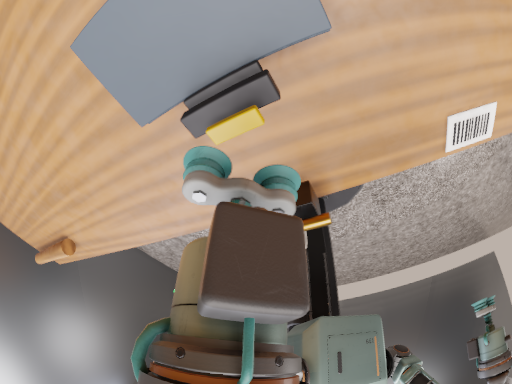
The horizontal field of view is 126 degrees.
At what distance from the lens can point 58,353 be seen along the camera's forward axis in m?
1.14

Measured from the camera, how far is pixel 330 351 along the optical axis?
0.52 metres

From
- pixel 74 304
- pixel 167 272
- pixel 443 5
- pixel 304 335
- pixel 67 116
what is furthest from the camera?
pixel 167 272

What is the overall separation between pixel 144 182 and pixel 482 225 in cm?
340.2

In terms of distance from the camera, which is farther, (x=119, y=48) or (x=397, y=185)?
(x=397, y=185)

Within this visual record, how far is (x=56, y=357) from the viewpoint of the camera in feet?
3.62

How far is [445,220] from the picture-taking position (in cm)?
181.8

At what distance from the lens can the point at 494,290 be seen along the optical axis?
220.6 cm

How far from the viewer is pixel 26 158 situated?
364mm

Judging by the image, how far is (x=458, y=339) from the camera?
85.74 inches

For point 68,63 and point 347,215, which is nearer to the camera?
point 68,63

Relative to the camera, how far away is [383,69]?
0.775 ft

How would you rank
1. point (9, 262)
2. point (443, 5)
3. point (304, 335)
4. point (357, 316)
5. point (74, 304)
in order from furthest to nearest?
point (74, 304) → point (9, 262) → point (357, 316) → point (304, 335) → point (443, 5)

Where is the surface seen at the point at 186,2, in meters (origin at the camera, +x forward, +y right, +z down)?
(0.139, -0.056, -0.153)

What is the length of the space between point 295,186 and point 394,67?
0.23 meters

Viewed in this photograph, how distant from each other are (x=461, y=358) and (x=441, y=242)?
2231mm

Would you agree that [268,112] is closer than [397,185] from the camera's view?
Yes

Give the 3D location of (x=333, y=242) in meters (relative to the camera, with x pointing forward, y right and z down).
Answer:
(2.108, 0.738, 0.481)

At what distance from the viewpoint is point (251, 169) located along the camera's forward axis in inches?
14.97

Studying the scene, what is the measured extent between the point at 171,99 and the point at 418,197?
1.96 m

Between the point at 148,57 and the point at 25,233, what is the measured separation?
1.18 meters

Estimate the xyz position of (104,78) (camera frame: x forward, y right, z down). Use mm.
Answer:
(186, -156, -117)

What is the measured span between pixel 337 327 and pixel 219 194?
0.65 metres
